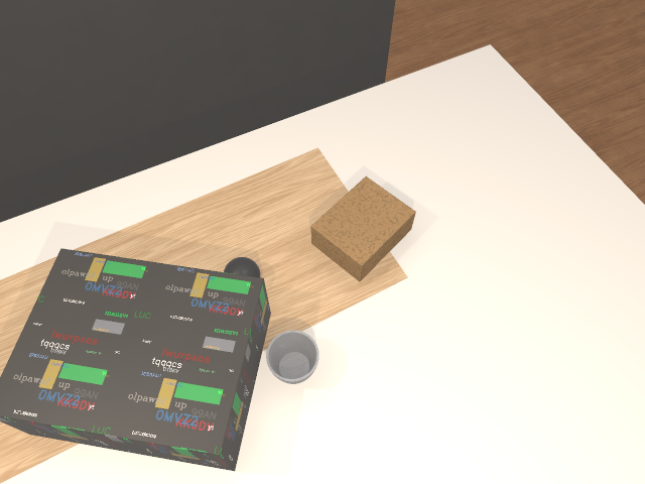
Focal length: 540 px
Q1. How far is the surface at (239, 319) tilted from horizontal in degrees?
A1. 0°

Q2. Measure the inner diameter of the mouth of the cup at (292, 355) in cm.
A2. 4.9 centimeters

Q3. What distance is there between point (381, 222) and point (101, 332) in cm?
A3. 32.4 centimeters

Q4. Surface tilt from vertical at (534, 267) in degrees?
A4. 90°

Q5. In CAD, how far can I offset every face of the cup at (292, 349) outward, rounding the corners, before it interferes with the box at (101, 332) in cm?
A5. 1.2 centimeters

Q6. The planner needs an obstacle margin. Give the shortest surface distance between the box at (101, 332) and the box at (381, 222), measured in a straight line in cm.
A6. 9.9 centimeters

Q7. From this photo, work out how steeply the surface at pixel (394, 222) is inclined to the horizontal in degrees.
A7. 1°

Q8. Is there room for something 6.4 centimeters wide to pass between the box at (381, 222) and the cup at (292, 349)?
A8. yes

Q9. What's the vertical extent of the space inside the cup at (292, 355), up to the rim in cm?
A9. 3.8 centimeters

